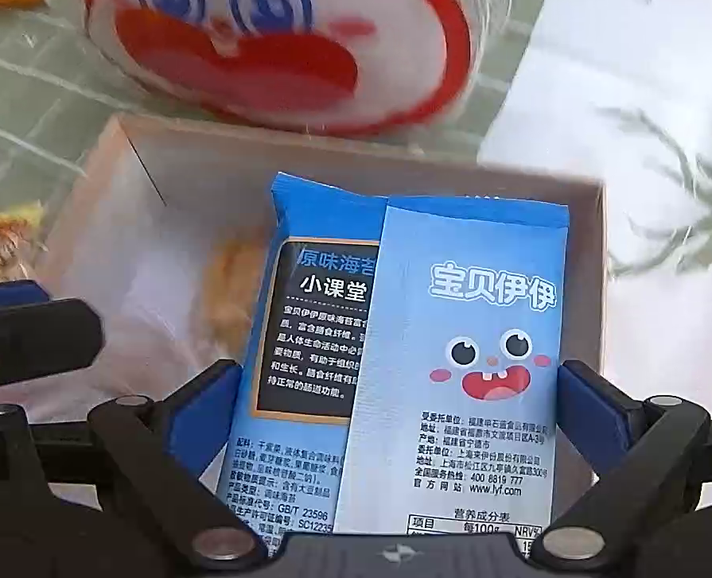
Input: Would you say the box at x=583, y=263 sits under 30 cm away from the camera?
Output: Yes.
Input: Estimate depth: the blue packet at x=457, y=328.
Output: About 13.2 cm from the camera.
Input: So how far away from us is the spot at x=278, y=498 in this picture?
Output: About 12.5 cm from the camera.
